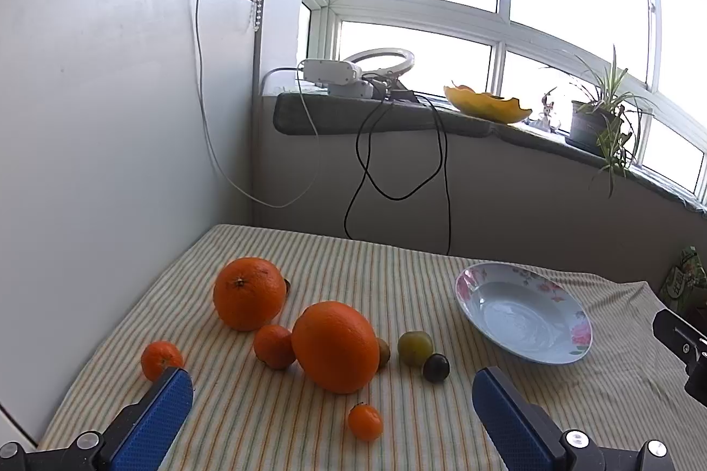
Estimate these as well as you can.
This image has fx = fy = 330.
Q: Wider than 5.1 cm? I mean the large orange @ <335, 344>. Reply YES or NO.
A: YES
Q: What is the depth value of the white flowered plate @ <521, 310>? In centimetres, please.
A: Approximately 36.0 cm.
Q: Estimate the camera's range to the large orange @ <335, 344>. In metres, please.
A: The camera is 0.235 m from the large orange @ <335, 344>.
